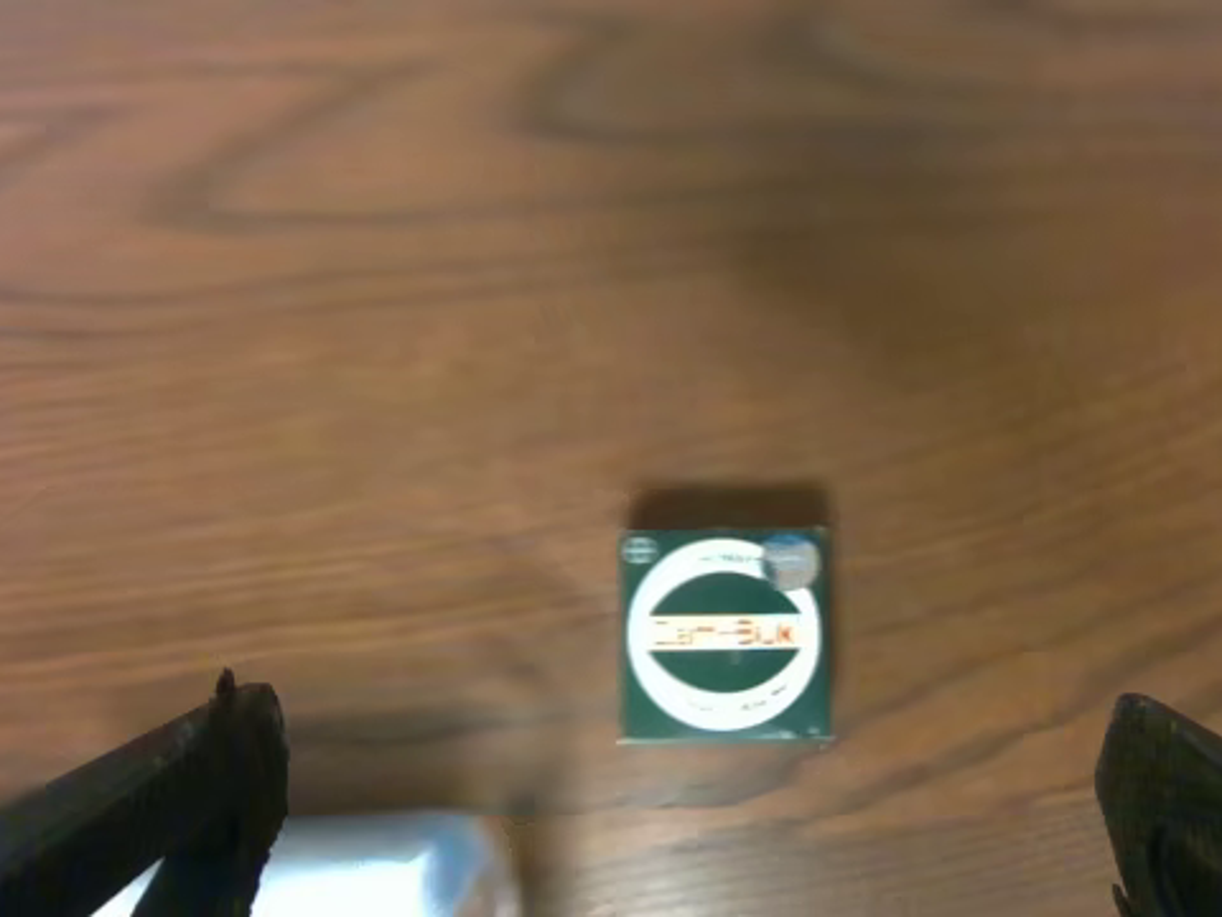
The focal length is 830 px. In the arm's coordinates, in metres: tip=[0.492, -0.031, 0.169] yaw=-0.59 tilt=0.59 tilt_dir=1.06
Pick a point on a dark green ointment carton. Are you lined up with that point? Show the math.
Dark green ointment carton: at (724, 587)
Going straight down, the gripper lands at: (717, 654)
Offset right in the image: about 0.002 m
Offset up in the image: about 0.020 m
Image right, in the arm's axes = (cos(yaw), sin(yaw)) = (cos(-0.59), sin(-0.59)) = (0.831, -0.556)
Image up, in the arm's axes = (-sin(yaw), cos(yaw)) = (0.556, 0.831)
Move = offset right * image right + offset up * image up = 0.002 * (0.831, -0.556) + 0.020 * (0.556, 0.831) = (0.013, 0.016) m
New position = tip + move = (0.492, -0.031) + (0.013, 0.016) = (0.505, -0.015) m
Length of the move = sqrt(0.013^2 + 0.016^2) = 0.021 m
Lined up (within 0.02 m)? 0.021 >= 0.02, so no
